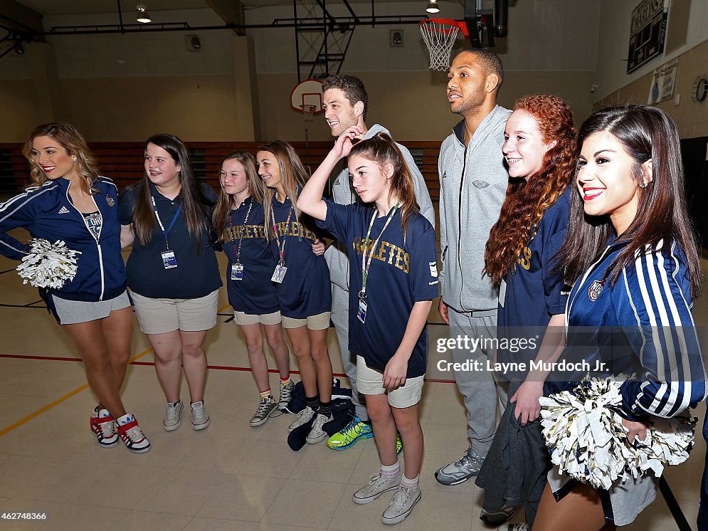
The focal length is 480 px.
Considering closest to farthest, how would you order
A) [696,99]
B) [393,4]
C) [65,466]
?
[65,466] → [696,99] → [393,4]

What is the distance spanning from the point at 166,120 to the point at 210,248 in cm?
1514

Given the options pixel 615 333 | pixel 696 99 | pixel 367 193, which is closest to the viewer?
pixel 615 333

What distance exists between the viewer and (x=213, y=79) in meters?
15.8

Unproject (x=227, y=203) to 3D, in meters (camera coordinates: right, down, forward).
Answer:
(-0.82, -0.40, 3.08)

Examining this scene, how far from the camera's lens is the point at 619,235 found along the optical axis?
1383 millimetres

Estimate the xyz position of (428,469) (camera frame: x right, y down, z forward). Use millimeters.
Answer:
(426, 1161, 2704)

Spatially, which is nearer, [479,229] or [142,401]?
[479,229]

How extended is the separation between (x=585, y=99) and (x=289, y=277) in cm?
1450

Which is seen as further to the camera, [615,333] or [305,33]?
[305,33]

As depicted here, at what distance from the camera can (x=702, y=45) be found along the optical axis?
7402 millimetres

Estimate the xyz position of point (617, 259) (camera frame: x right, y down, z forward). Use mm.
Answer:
(708, -16, 1276)

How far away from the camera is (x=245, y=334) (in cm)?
314

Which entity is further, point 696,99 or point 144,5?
point 144,5

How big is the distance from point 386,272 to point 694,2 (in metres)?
8.78

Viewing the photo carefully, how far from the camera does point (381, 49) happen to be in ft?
49.1

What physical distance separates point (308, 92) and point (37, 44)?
1045cm

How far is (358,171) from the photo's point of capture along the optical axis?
81.7 inches

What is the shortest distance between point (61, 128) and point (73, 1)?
52.9ft

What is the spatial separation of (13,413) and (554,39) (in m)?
15.6

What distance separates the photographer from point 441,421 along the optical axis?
319 centimetres

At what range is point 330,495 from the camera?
2491 millimetres

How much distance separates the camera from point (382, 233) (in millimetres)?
2111
